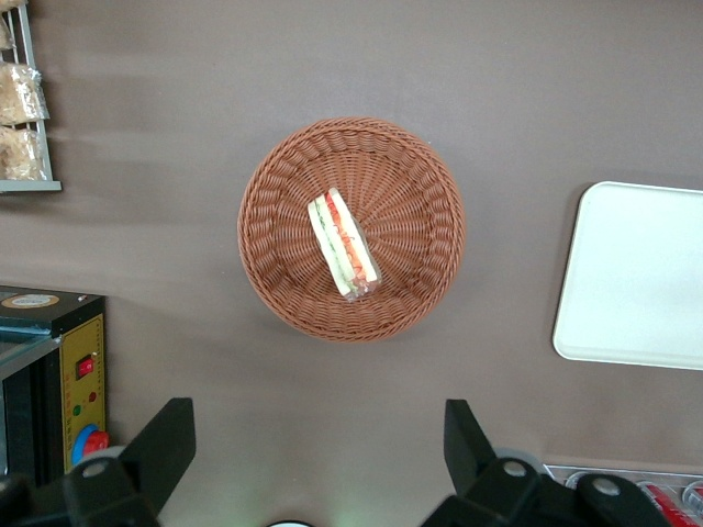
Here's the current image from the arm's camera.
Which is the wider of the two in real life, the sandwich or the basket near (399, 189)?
The basket
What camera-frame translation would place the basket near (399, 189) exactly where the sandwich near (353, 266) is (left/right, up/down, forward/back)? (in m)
Left 0.062 meters, down 0.105 meters and back 0.083 meters
